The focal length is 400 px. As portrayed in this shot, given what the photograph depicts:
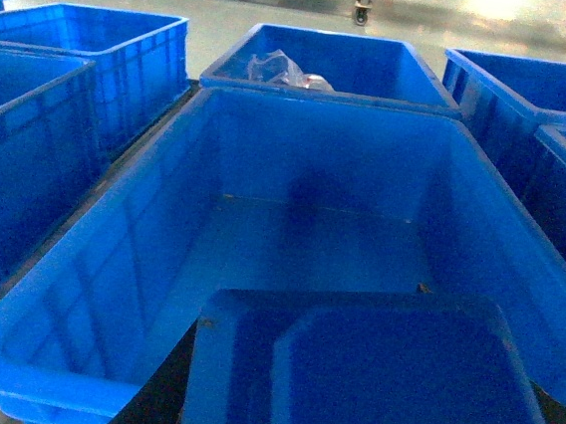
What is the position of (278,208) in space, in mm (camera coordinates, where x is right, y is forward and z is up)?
(-6, 579, 5)

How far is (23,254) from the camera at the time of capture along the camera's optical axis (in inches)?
17.56

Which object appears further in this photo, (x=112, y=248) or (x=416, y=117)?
(x=416, y=117)

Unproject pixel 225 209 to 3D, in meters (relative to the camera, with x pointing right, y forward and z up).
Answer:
(-0.080, 0.564, 0.004)

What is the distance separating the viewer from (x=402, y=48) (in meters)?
0.89

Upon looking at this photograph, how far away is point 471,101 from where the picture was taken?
743 millimetres

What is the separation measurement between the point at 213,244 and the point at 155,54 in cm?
48.4

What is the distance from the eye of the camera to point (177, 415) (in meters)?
0.07

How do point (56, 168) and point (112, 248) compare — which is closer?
point (112, 248)

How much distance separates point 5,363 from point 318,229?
418 mm

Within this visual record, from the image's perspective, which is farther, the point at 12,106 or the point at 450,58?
the point at 450,58

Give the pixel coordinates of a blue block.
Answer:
(361, 376)

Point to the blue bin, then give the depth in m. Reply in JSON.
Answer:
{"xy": [291, 238], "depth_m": 0.529}

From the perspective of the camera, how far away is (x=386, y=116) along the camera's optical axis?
510 mm

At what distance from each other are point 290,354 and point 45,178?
50.4 centimetres

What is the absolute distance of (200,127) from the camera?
1.497ft

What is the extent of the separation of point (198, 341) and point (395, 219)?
0.54 meters

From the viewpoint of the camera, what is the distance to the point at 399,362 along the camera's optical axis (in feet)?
0.20

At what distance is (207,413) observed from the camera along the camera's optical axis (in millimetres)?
61
